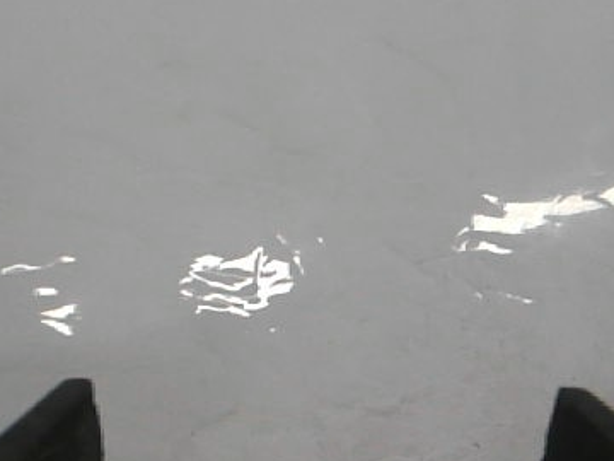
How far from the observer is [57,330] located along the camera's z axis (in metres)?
0.179

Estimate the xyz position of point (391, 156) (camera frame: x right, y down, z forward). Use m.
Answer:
(0.021, -0.019, 0.209)

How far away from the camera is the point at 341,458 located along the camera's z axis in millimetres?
203

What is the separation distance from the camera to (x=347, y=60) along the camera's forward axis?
205 mm

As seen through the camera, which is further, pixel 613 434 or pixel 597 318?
pixel 597 318

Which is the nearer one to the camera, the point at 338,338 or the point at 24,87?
the point at 24,87

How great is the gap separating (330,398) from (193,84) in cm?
8.0

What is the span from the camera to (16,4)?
0.177m

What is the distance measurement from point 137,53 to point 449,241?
9.0 centimetres

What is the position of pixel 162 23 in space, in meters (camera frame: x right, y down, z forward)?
(-0.032, -0.046, 0.188)

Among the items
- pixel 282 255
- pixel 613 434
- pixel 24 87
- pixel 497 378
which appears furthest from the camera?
pixel 497 378

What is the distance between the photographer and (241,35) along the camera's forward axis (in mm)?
195

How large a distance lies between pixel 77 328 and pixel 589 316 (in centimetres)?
13.6

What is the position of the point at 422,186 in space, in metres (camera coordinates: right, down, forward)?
(0.029, -0.011, 0.212)

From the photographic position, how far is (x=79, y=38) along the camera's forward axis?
7.15 inches

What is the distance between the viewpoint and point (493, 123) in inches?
8.69

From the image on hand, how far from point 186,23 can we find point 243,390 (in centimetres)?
8.4

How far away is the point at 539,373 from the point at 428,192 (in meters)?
0.058

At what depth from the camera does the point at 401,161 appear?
0.210 m

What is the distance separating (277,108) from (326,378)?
6.5 cm

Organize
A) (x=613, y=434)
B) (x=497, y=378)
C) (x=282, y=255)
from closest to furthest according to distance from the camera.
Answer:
(x=613, y=434), (x=282, y=255), (x=497, y=378)

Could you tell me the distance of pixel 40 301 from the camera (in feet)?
0.585
